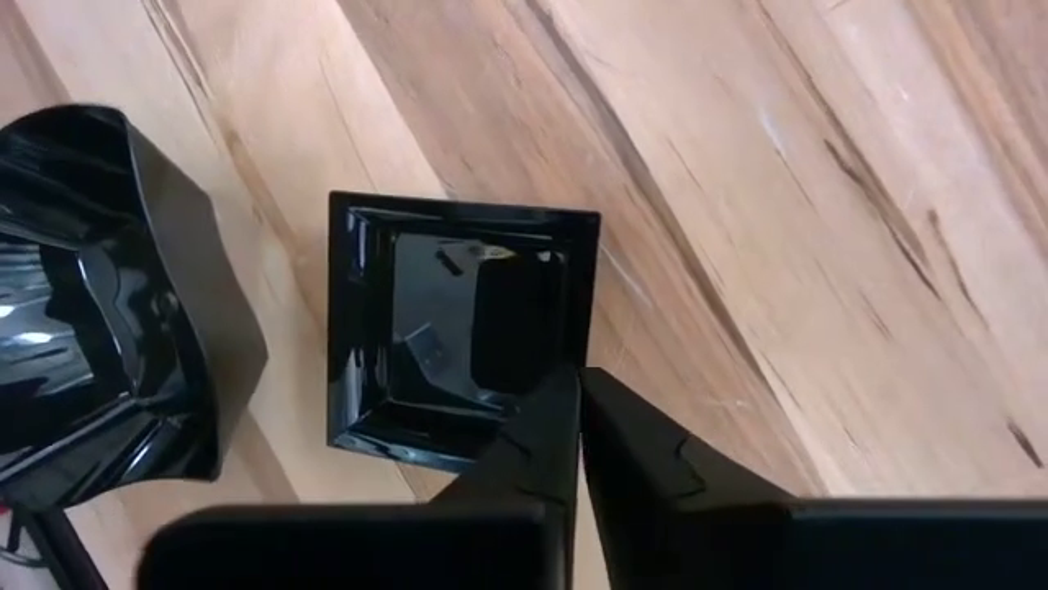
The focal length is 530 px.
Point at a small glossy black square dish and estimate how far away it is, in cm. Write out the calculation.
Position in the image: (460, 277)
Opposite edges: (445, 468), (465, 204)
Apparent size = √((465 − 445)² + (468 − 204)²) = 265 px
Real size ≈ 5.9 cm
Distance from the camera = focal length × real size ÷ apparent size = 530 × 5.9 ÷ 265 = 11.8 cm
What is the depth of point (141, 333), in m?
0.156
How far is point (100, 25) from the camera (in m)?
0.150
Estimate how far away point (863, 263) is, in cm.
11.0
